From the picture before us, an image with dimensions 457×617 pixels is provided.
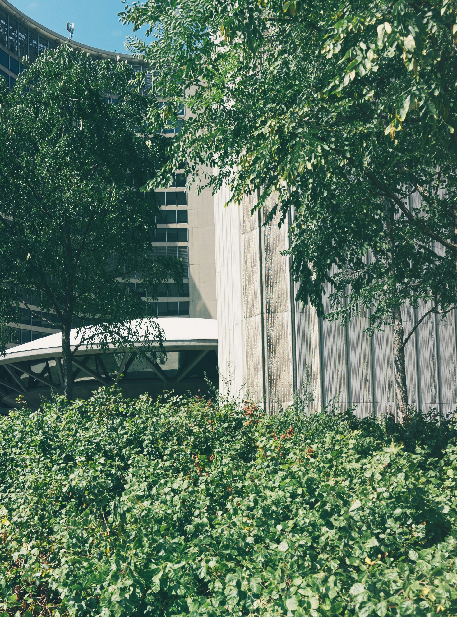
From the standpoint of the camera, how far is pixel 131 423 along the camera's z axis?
22.7 ft

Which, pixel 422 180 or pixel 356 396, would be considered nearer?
pixel 422 180

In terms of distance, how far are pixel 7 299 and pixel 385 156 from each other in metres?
9.06

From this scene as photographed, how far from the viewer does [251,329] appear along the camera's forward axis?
45.3 ft

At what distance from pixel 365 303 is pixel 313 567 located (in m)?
8.50

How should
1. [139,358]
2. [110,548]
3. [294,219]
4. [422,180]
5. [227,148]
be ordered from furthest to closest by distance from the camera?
[139,358]
[294,219]
[422,180]
[227,148]
[110,548]

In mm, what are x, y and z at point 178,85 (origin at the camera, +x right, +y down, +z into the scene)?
(-821, -3489, 8833)

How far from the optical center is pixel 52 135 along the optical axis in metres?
13.4

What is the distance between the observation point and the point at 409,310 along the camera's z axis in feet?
49.7

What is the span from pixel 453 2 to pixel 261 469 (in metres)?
5.07

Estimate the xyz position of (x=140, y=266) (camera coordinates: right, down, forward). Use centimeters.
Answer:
(-242, -112, 1470)

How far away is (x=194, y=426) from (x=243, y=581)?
13.9ft

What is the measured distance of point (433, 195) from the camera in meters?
10.1

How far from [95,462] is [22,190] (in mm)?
9718

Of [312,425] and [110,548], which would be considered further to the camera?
[312,425]

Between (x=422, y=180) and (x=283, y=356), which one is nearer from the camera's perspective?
(x=422, y=180)

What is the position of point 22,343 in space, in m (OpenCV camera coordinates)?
(-20.29, 3.45, 51.19)

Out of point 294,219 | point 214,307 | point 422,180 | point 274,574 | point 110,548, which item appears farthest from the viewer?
point 214,307

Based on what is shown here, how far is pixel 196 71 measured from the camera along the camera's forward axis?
837cm

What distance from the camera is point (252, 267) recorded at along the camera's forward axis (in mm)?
14020

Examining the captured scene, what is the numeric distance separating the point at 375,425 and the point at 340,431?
1591 mm

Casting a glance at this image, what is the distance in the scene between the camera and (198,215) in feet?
191

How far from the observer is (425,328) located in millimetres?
15769
